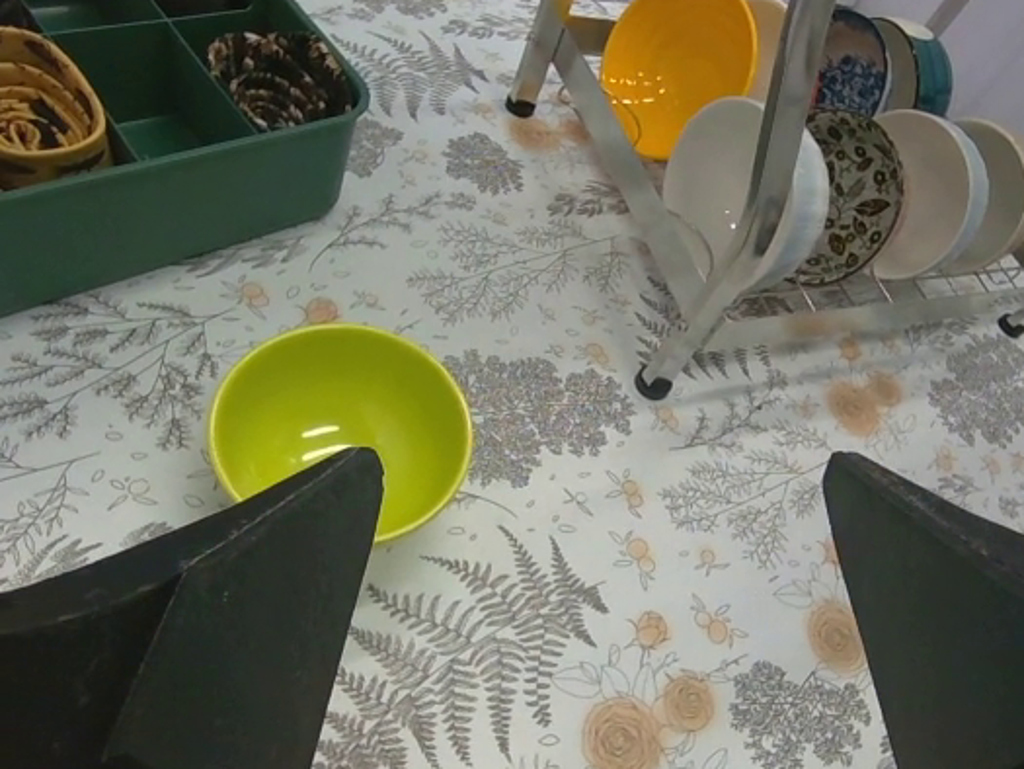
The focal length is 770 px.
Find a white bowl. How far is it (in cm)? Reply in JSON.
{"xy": [943, 164], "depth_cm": 50.6}
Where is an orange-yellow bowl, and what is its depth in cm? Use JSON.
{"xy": [683, 45], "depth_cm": 53.1}
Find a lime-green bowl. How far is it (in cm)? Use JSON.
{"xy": [322, 389], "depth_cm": 37.0}
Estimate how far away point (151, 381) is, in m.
0.374
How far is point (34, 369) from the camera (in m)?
0.357
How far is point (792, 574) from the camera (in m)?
0.446
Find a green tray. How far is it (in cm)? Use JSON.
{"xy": [197, 184], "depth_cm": 37.2}
